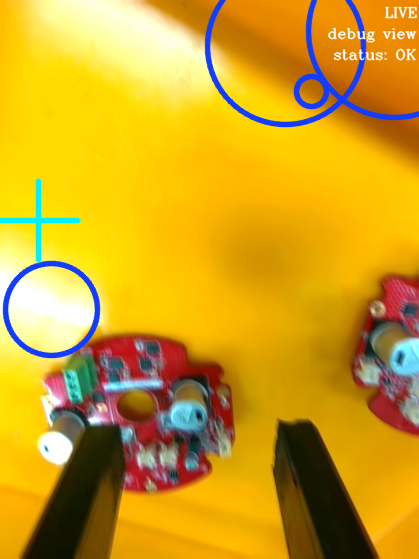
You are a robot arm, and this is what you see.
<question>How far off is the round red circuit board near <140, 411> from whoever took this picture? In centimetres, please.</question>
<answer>About 17.0 cm from the camera.</answer>
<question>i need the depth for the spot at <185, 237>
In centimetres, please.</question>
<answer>Depth: 13.6 cm.</answer>
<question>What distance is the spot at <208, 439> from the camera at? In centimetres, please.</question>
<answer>It's roughly 16.8 cm from the lens.</answer>
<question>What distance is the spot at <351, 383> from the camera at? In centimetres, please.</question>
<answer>Roughly 16.5 cm.</answer>
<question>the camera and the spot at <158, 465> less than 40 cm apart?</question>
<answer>Yes</answer>
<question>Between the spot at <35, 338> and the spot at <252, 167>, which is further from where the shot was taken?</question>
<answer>It would be the spot at <35, 338>.</answer>
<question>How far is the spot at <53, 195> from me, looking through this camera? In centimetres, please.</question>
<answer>13.0 cm from the camera.</answer>
